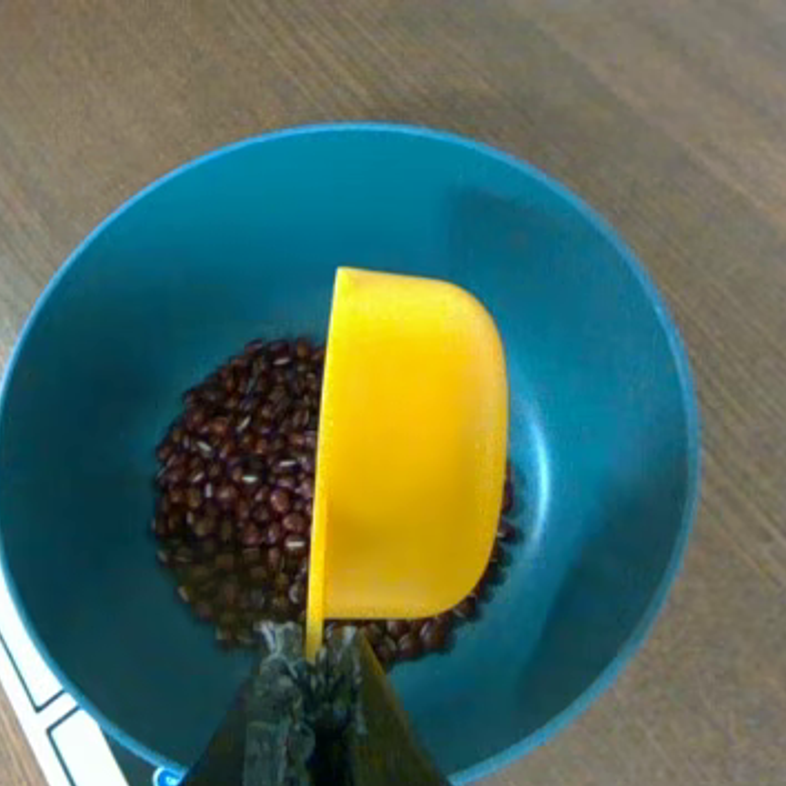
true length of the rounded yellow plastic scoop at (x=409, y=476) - 5.2 centimeters
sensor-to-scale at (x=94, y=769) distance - 22.8 centimeters
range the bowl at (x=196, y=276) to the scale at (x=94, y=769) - 16.0 centimeters
